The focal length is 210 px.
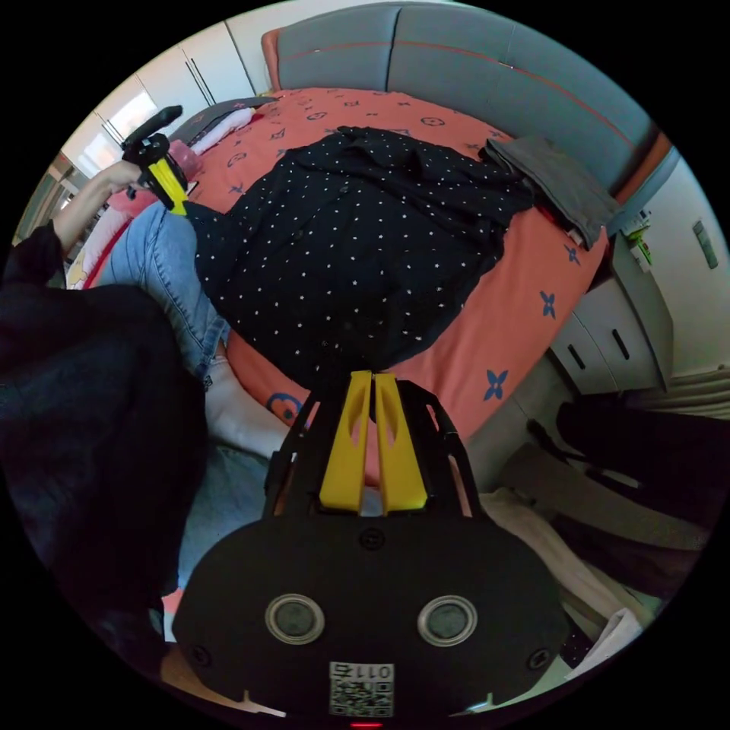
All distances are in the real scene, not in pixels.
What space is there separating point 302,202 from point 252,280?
179 mm

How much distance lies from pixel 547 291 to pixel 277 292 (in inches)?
17.29

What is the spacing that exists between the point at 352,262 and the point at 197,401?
30.4cm

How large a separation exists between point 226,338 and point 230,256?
5.91 inches

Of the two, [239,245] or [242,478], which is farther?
[239,245]

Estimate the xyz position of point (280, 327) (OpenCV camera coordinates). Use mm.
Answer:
(-118, -64, 292)

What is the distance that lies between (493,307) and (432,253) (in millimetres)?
120

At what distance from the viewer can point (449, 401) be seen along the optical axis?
0.268m

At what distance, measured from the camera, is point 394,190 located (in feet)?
0.969

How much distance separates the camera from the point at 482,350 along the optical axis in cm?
26.7

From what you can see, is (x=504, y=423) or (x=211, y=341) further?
(x=504, y=423)

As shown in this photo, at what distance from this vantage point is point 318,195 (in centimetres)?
31.3

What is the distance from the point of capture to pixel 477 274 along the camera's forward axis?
0.269 m

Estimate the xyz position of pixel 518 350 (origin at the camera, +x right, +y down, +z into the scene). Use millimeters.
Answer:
(233, -31, 267)

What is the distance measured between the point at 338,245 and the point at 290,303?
0.380 ft

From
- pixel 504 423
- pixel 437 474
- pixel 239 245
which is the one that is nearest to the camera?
pixel 437 474

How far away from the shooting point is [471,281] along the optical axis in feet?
0.882

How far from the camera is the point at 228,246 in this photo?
30.6 cm

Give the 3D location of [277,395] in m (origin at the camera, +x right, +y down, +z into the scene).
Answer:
(-0.126, 0.036, 0.299)

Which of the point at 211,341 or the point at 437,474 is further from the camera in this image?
the point at 211,341

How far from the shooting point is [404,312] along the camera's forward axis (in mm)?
273

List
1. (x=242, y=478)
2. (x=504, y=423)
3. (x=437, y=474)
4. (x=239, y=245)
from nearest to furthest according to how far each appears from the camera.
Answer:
(x=437, y=474)
(x=242, y=478)
(x=239, y=245)
(x=504, y=423)

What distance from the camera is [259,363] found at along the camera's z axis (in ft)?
1.010
